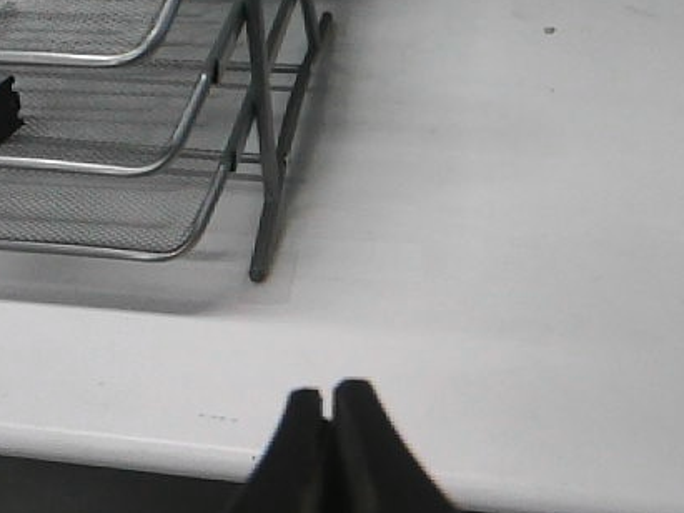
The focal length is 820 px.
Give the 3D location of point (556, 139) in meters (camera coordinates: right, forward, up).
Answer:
(0.144, 0.554, 0.079)

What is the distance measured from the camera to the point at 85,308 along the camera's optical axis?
18.76 inches

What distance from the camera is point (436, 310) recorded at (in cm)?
46.3

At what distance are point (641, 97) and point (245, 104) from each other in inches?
11.25

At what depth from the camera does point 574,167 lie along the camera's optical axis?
1.752 ft

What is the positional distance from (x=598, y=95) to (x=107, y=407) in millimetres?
389

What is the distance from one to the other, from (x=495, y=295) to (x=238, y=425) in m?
0.160

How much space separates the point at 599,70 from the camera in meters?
0.599

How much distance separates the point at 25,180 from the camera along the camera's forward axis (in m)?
0.549

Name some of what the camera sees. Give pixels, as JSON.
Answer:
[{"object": "rack", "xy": [247, 62]}]

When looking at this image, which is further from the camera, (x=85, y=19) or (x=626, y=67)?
(x=626, y=67)

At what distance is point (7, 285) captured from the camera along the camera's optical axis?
0.493m

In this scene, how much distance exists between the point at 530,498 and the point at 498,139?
0.255 m

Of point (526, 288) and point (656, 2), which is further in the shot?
point (656, 2)

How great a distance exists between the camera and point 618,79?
59.1 centimetres

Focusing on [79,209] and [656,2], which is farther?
[656,2]

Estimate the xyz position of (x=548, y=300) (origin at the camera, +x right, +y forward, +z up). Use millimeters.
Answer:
(115, 463, -24)

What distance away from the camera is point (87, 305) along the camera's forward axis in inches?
18.83
